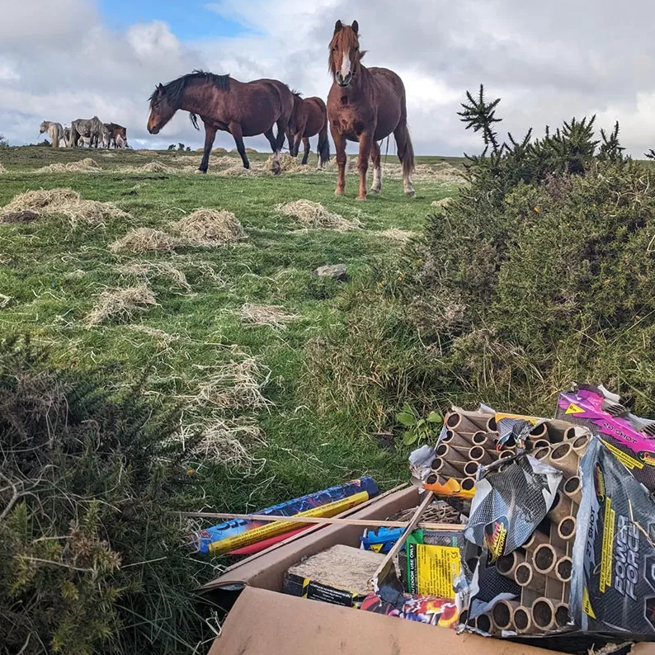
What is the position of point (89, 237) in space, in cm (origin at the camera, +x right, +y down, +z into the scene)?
(-307, -116, 856)

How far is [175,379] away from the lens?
478 centimetres

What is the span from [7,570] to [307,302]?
4978 mm

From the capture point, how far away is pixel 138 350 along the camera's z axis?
5.33m

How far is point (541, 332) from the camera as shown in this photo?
13.4ft

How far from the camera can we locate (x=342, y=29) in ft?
39.6

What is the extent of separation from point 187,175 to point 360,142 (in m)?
4.84

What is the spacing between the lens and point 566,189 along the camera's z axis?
15.1 feet

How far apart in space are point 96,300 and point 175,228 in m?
2.61

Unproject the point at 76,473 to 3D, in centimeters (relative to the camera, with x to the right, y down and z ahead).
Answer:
(-81, 47, 214)

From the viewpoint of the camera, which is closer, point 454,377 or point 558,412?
point 558,412

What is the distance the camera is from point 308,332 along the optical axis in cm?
568

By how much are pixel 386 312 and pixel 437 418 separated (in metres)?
1.08

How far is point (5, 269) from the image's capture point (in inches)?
292

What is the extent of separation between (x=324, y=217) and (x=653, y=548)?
8.68 meters

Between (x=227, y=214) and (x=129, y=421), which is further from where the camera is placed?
(x=227, y=214)

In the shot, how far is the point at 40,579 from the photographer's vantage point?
1.75 meters

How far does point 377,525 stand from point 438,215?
3346 millimetres

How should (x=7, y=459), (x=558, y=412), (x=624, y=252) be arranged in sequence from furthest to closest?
(x=624, y=252), (x=558, y=412), (x=7, y=459)

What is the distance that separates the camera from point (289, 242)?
344 inches

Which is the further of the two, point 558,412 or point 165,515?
point 558,412

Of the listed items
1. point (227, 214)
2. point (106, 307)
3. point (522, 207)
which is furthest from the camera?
point (227, 214)

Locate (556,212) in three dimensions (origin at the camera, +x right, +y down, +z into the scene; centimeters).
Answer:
(151, -76, 435)
